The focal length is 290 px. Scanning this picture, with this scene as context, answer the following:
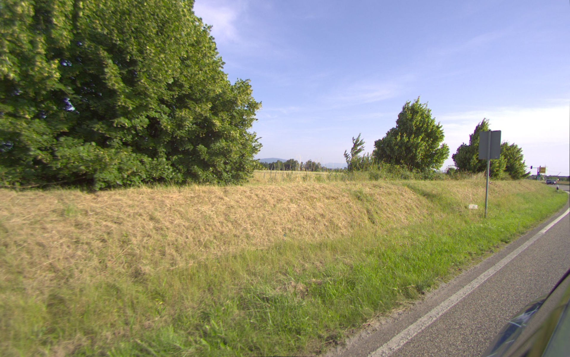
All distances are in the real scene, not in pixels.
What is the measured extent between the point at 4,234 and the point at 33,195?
919mm

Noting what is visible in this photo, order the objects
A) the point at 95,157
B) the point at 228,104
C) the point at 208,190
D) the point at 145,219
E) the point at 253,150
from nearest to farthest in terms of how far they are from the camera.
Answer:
1. the point at 145,219
2. the point at 95,157
3. the point at 208,190
4. the point at 228,104
5. the point at 253,150

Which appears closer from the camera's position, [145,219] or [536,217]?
[145,219]

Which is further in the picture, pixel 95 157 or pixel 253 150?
pixel 253 150

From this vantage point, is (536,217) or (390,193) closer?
(390,193)

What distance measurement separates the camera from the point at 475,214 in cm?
927

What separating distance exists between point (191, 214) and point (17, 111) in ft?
10.7

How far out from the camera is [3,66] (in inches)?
171

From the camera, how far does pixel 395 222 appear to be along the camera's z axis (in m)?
7.16

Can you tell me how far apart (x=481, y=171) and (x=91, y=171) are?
31.4m

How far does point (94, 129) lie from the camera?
4988 mm

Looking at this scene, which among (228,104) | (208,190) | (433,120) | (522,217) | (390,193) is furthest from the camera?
(433,120)

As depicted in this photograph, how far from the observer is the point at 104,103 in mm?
5083

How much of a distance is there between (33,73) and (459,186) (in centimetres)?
1419

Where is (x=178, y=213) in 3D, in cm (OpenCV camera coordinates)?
(-155, 55, 445)

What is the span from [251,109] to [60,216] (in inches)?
152

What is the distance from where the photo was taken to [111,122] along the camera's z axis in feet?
16.9

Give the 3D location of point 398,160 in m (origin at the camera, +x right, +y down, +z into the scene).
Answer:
(7.14, -0.86, 17.92)

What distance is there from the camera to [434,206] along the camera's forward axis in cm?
918

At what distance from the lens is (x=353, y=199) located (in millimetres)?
7366

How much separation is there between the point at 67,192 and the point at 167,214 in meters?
1.35

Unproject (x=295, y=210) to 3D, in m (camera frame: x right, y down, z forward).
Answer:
(0.29, 0.68, 5.93)

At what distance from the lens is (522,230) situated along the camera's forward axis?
8.07 m
